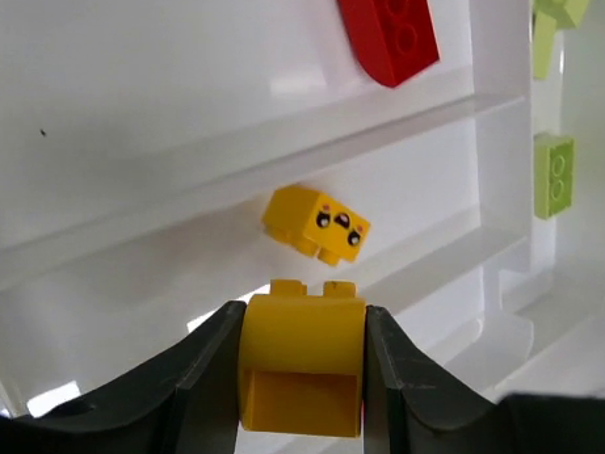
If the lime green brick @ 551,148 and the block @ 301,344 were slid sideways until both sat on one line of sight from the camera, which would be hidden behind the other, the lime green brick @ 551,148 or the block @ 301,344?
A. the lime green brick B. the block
A
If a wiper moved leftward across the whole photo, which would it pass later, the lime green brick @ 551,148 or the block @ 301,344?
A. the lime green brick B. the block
B
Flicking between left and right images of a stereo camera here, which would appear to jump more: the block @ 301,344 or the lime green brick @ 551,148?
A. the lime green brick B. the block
B
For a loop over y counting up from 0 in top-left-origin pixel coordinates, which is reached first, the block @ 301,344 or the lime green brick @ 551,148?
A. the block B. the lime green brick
B
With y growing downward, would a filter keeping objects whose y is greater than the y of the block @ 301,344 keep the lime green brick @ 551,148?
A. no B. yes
A
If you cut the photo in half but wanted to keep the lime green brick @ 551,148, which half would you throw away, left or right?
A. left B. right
A
